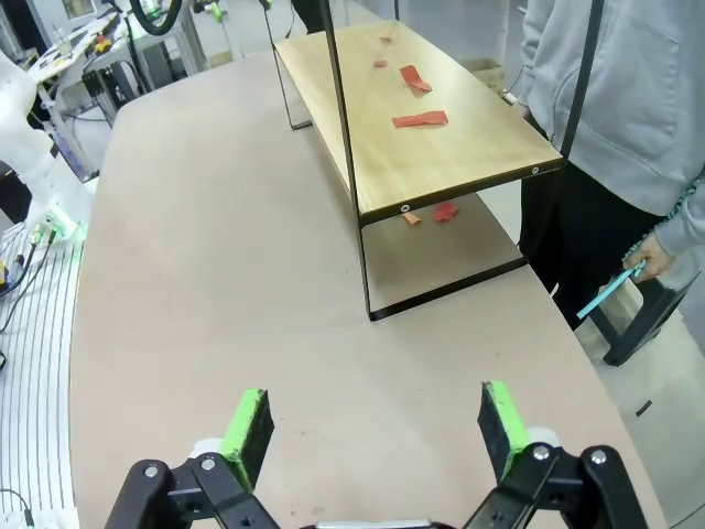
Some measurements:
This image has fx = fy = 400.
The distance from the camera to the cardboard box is 206.3 centimeters.
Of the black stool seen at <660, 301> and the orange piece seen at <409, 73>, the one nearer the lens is the orange piece.
